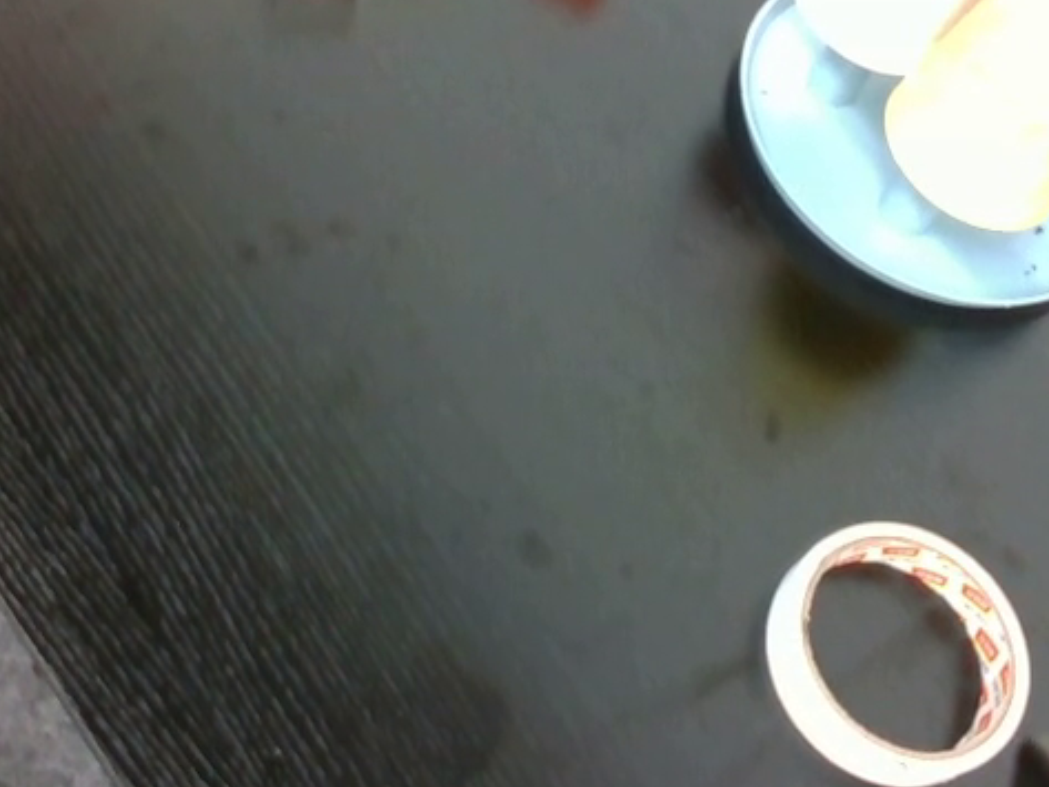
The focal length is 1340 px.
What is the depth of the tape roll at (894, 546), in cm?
44.7
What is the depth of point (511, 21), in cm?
55.3
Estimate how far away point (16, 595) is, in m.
0.403
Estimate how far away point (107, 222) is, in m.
0.464
